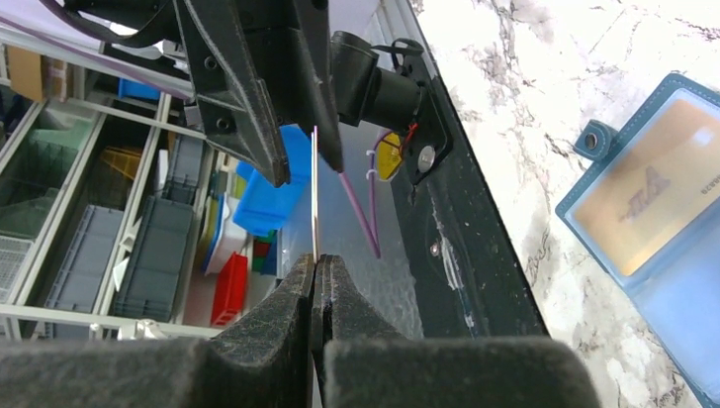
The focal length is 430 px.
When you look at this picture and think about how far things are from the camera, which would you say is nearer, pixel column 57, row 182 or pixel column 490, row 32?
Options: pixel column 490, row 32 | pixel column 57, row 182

pixel column 490, row 32

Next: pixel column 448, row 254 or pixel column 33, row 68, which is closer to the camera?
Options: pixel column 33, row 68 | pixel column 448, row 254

pixel column 448, row 254

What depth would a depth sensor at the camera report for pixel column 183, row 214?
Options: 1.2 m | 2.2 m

2.2 m

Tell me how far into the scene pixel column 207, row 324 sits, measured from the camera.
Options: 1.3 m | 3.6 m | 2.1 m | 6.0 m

2.1 m

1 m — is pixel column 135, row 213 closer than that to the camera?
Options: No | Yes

No

